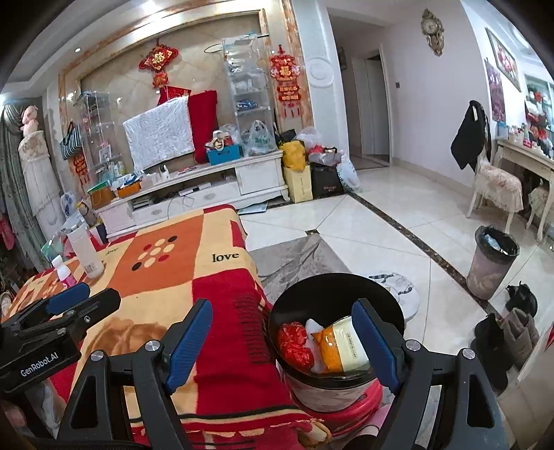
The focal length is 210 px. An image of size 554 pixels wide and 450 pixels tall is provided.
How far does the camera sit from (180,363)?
6.9 centimetres

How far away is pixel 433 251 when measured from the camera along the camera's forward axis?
107.9 centimetres

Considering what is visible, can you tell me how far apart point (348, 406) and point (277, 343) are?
0.243m

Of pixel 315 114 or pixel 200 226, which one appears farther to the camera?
pixel 315 114

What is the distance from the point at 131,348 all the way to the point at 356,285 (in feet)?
1.284

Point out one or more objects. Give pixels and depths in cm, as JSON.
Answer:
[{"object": "black bin", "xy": [305, 297], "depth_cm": 37.5}]

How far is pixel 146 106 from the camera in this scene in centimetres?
155.6

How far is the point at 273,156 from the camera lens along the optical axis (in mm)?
1724

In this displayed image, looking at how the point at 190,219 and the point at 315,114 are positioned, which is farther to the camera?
the point at 315,114

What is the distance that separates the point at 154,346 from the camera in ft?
0.228

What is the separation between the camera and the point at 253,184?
185.4cm

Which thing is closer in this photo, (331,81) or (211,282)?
(211,282)

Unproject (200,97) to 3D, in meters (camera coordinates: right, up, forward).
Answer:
(-0.767, 1.455, 1.618)

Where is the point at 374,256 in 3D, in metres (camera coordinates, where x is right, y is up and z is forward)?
(0.545, -0.061, 1.138)

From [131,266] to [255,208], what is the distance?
1524 mm

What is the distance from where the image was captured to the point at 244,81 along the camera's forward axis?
4.907ft

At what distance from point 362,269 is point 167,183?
1690 mm

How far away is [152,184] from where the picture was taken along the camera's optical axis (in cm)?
164.7
